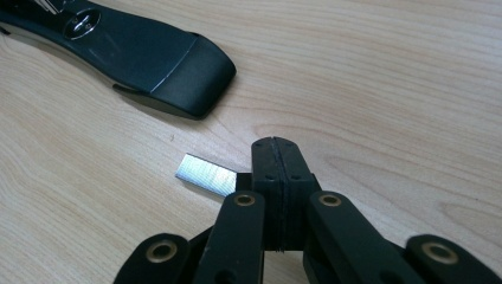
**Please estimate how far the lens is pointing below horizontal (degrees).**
64 deg

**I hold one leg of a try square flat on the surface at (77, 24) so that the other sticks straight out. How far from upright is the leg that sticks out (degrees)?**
5 deg

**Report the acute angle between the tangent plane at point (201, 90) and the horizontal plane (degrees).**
30 deg

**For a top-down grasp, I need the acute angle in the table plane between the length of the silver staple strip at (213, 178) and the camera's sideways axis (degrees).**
23 deg

